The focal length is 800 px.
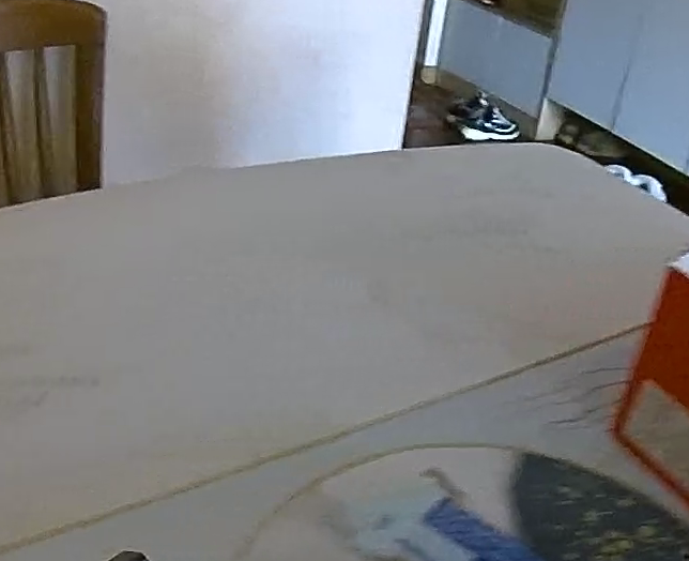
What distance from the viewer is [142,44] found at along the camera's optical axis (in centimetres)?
116.6

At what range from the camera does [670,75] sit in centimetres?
228.6

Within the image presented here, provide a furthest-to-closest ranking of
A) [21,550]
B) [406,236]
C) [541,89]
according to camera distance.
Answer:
[541,89]
[406,236]
[21,550]

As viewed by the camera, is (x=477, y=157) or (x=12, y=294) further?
(x=477, y=157)

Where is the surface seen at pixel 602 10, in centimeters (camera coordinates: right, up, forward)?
(82.6, 90.8, 245.3)

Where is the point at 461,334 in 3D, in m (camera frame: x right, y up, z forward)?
(0.075, -0.035, 0.516)

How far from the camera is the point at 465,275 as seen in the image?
0.577 meters

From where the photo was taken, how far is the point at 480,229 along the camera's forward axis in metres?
0.640

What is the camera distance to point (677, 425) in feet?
1.244

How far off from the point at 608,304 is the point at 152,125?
884 millimetres

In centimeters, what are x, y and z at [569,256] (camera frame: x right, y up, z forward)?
(17.7, 2.1, 62.1)

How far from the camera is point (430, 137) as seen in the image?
2802 mm

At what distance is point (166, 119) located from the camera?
1.252 meters

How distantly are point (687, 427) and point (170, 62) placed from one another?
103.1 cm

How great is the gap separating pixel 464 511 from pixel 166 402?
17.3 centimetres

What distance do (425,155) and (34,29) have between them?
60.0 cm

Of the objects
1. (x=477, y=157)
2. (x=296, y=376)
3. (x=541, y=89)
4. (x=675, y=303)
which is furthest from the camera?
(x=541, y=89)

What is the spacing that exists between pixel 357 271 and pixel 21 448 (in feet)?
0.870

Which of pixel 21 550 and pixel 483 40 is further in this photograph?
pixel 483 40

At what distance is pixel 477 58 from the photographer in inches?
119.61

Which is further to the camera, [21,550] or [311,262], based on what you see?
[311,262]

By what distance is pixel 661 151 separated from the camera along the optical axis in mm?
2388

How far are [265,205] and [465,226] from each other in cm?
16.0
